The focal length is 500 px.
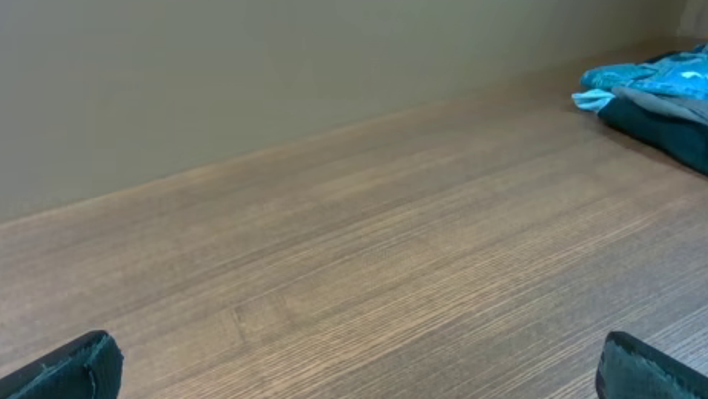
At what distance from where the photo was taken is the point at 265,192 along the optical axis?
0.54 meters

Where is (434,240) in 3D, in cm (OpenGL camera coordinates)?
(7.0, -3.5, -43.3)

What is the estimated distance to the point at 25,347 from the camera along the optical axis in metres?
0.37

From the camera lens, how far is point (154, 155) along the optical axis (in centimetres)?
58.5

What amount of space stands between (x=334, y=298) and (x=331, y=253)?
2.24 inches

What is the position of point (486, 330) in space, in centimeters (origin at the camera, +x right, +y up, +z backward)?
(9.0, -8.9, -33.9)

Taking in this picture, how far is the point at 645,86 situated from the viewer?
581 millimetres

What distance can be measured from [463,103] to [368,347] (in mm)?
464

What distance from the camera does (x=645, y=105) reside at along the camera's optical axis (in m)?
0.56

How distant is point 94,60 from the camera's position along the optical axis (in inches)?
20.04

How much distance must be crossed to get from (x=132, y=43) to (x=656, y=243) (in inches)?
20.90

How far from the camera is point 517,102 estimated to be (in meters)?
0.69

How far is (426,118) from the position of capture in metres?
0.67

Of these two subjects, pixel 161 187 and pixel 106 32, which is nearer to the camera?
pixel 106 32

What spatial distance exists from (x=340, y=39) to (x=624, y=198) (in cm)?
37.2

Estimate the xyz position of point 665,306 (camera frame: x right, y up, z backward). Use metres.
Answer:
(0.215, -0.073, -0.339)

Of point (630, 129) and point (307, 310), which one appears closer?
point (307, 310)

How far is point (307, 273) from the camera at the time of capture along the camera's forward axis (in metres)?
0.41

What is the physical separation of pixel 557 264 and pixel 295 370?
215 mm

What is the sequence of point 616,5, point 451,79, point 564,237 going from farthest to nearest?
point 616,5 → point 451,79 → point 564,237

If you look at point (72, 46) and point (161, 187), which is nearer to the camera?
point (72, 46)

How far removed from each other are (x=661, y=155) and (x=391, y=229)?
1.022 ft

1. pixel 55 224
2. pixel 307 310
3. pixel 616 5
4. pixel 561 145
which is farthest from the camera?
pixel 616 5
